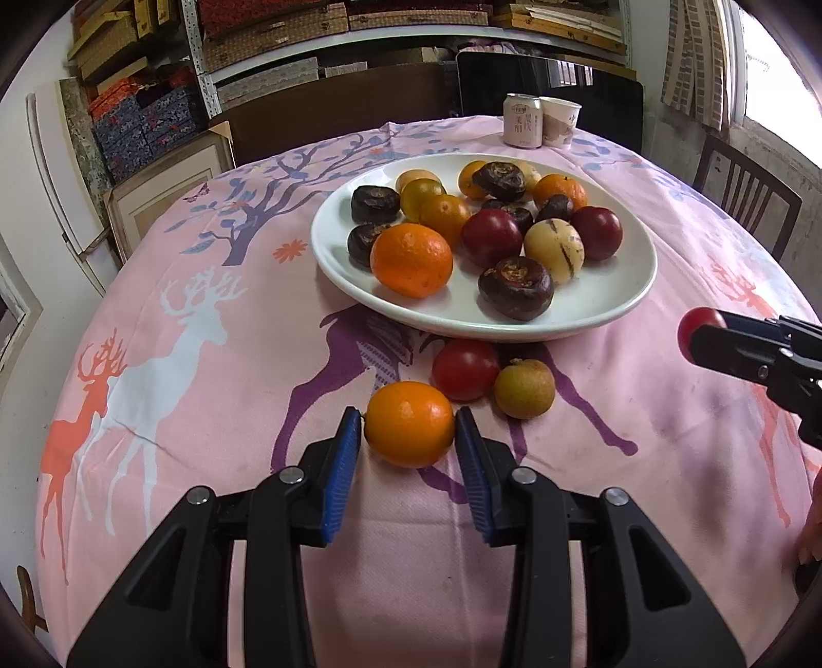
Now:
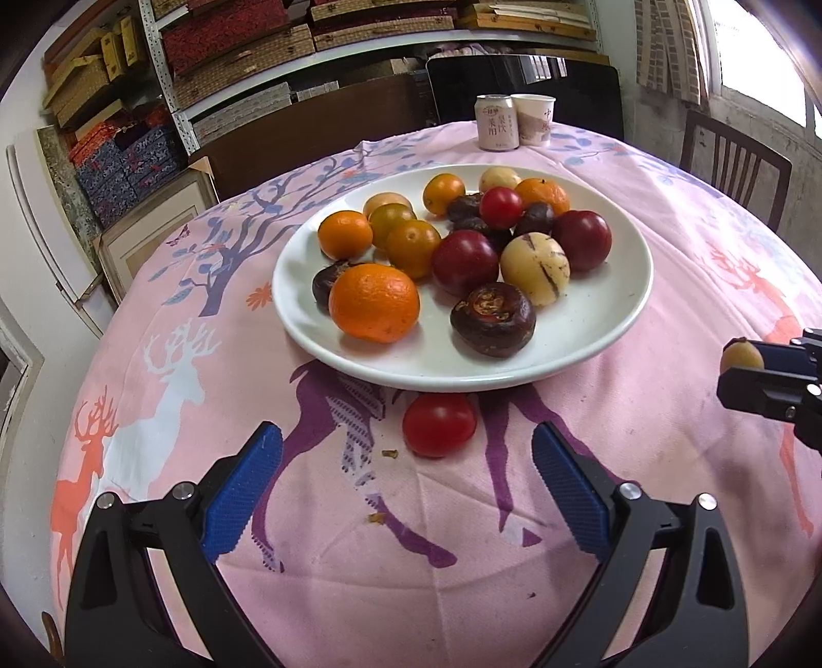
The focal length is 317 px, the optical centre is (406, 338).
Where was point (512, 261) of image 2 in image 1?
[536, 240]
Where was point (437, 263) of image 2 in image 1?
[467, 235]
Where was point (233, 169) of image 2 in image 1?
[252, 137]
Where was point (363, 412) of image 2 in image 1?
[392, 358]
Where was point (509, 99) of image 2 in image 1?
[537, 100]
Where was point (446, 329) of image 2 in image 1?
[472, 293]
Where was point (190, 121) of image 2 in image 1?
[215, 85]
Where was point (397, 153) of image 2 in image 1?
[424, 138]
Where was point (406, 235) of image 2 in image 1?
[440, 206]
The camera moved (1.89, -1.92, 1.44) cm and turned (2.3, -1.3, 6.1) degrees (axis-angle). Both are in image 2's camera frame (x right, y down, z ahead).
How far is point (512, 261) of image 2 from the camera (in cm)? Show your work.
Match in image 1: (536, 240)
Lens distortion: too large to triangulate
Depth by eye ≈ 15.7 cm
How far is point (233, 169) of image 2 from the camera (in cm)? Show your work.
Match in image 1: (252, 137)
Lens distortion: too large to triangulate
Depth by eye ≈ 91.5 cm
